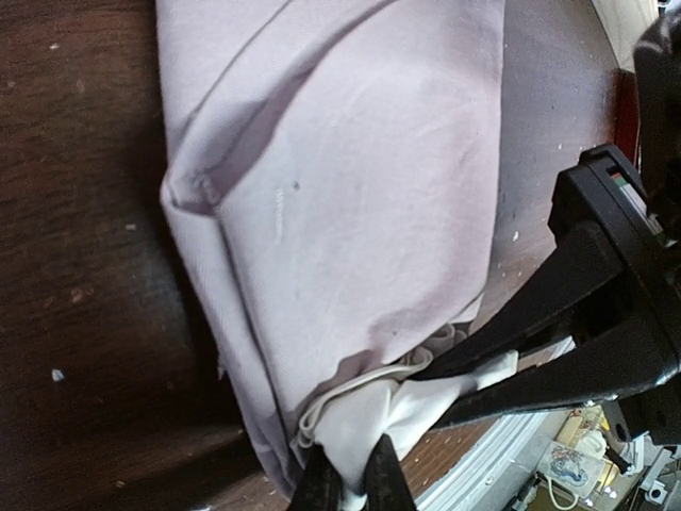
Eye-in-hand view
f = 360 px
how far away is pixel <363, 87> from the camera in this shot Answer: 72 millimeters
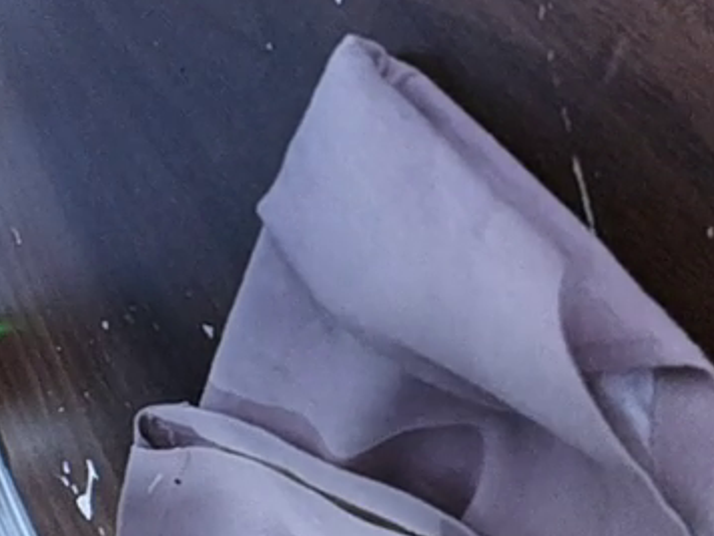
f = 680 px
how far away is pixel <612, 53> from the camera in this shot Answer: 84 millimeters
